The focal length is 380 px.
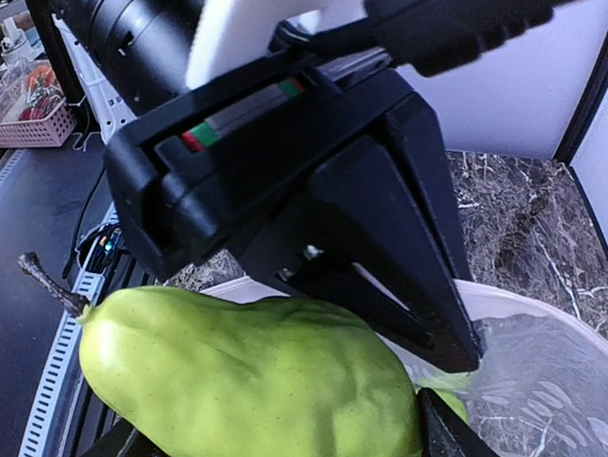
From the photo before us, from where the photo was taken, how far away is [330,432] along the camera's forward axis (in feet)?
0.238

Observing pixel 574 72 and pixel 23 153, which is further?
pixel 23 153

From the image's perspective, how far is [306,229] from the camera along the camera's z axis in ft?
0.283

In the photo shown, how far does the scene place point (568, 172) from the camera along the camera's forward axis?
604mm

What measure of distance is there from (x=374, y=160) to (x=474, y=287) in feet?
0.145

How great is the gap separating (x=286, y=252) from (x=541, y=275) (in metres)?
0.519

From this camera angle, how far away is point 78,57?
1.171 feet

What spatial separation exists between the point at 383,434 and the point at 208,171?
67 millimetres

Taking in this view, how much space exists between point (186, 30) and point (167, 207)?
52 millimetres

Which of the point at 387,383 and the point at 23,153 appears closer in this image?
the point at 387,383

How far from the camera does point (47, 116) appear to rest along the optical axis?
0.610 meters

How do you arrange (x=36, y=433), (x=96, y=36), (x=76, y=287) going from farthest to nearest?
(x=76, y=287) → (x=36, y=433) → (x=96, y=36)

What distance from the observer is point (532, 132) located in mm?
630

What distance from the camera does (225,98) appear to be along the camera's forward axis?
7.1cm

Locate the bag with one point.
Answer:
(549,389)

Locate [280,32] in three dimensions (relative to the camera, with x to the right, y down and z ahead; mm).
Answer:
(-5, -47, 82)

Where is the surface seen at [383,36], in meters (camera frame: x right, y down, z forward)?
(0.011, -0.026, 0.046)

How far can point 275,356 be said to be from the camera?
7.7cm
